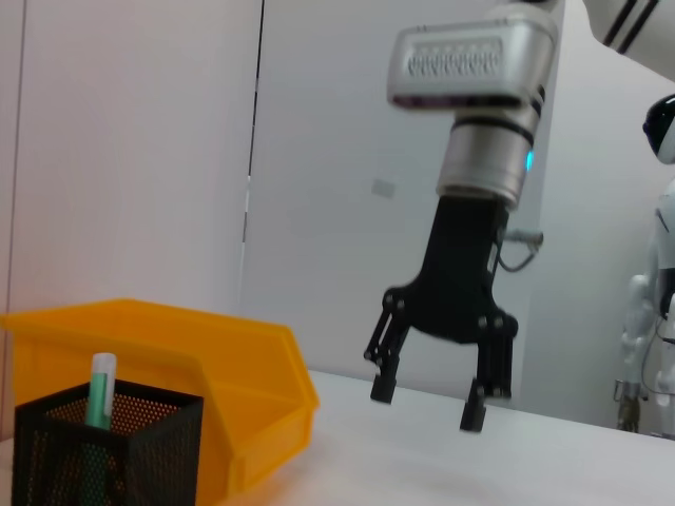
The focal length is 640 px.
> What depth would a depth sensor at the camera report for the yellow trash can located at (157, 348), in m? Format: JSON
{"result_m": 0.438}
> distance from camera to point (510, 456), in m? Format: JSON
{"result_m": 0.639}
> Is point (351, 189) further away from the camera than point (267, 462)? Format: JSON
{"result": true}
